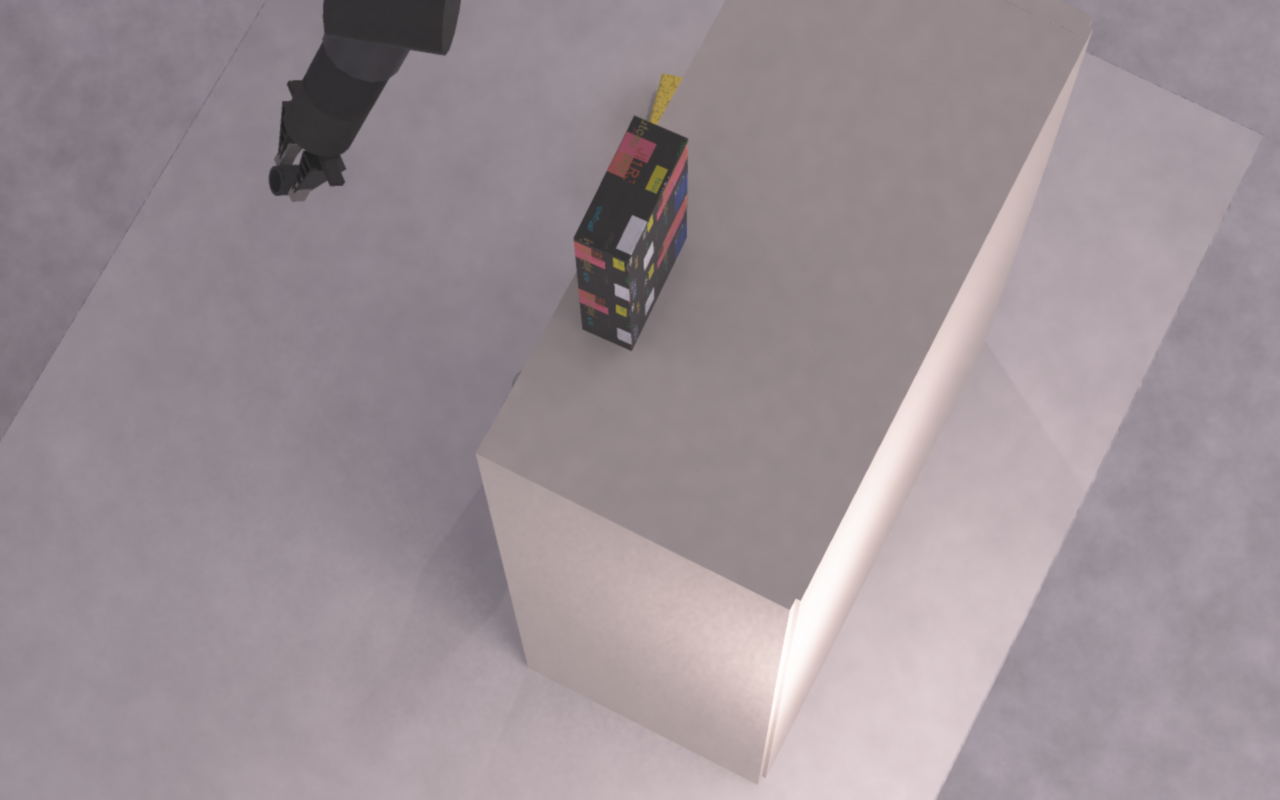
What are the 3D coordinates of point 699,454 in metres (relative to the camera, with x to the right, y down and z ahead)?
(0.039, 0.036, 1.944)

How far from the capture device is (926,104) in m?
2.011

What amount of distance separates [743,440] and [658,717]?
0.662 meters

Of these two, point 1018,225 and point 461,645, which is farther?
point 461,645

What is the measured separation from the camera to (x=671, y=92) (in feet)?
9.094

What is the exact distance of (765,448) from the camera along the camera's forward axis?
1.945 metres

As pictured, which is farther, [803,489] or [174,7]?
[174,7]

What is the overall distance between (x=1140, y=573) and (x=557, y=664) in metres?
1.096

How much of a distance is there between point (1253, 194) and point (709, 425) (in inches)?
70.25

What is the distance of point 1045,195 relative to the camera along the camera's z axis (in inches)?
109.51

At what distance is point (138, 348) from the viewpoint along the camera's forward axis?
274.9 centimetres

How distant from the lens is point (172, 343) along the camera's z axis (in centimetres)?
275.0

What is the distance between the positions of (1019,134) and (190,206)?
1040mm

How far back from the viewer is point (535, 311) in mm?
2755

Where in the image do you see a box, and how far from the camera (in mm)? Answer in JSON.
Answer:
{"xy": [632, 232], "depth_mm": 1790}

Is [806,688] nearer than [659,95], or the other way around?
[806,688]

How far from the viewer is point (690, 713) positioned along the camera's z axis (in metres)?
2.459

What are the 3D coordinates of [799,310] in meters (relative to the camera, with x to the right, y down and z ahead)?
(0.107, -0.060, 1.971)
